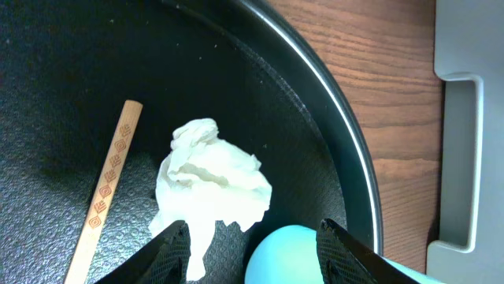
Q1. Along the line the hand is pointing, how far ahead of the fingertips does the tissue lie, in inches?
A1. Approx. 0.8 in.

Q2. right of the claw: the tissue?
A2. No.

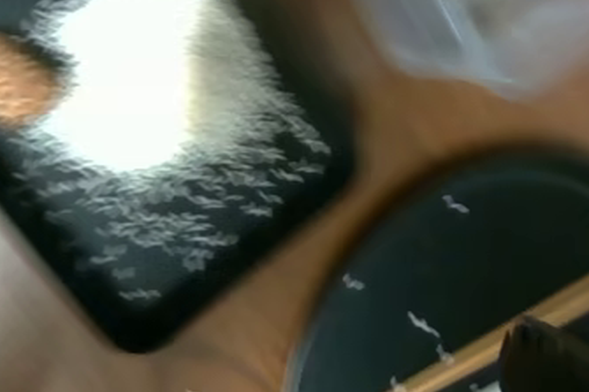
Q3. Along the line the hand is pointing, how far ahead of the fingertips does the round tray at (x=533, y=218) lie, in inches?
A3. Approx. 11.5 in.

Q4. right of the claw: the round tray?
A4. Yes.

